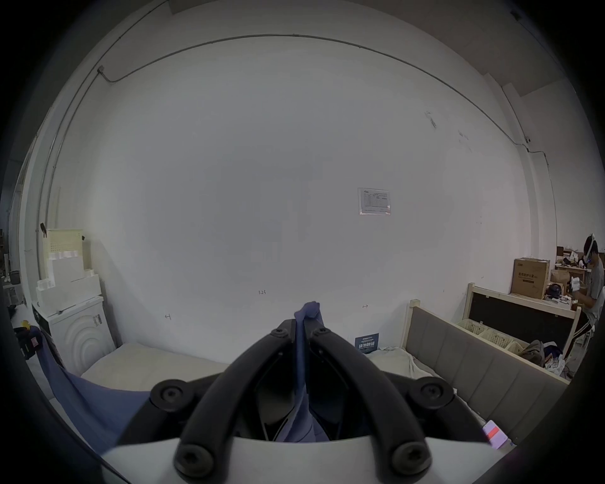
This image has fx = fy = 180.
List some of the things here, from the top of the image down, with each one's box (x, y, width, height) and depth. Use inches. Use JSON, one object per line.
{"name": "white paper sheet", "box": [358, 188, 33, 27], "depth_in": 40.1}
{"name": "dark blue sign", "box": [354, 333, 25, 20], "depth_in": 40.5}

